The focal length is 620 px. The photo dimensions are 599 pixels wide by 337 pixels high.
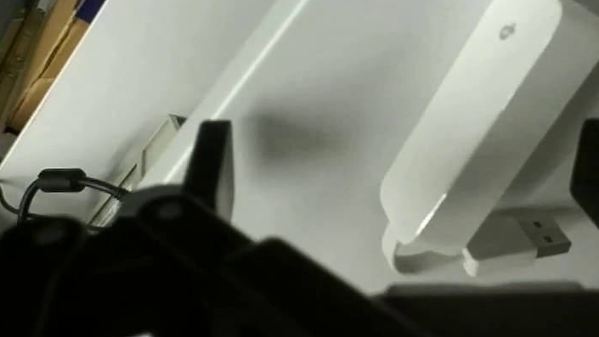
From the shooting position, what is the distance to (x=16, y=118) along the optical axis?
64.6cm

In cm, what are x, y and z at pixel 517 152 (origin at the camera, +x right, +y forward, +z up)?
(6.2, 17.8, 0.5)

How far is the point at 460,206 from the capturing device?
0.184 metres

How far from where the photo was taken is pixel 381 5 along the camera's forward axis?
0.171 m

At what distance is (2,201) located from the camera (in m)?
0.528

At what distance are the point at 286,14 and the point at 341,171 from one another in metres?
0.055

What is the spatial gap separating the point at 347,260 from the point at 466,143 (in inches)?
2.60

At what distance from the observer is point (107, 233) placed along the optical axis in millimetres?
116

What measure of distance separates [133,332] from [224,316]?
0.032 m

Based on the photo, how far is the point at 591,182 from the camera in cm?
15.4

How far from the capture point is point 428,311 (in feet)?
0.298

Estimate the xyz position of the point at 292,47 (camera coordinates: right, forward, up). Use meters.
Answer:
(-0.002, 0.172, 0.034)

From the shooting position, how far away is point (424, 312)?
91 mm

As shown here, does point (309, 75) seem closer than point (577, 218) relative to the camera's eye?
Yes

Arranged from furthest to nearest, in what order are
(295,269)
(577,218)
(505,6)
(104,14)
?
1. (104,14)
2. (577,218)
3. (505,6)
4. (295,269)

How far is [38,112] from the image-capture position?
532mm

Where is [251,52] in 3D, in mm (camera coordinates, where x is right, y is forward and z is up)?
(-14, 178, 34)

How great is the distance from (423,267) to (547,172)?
55 mm

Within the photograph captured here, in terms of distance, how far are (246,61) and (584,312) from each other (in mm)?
115

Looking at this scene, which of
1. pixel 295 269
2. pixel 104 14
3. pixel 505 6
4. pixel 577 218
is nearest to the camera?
pixel 295 269

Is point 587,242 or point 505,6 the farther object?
point 587,242

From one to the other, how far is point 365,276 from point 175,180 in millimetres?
80
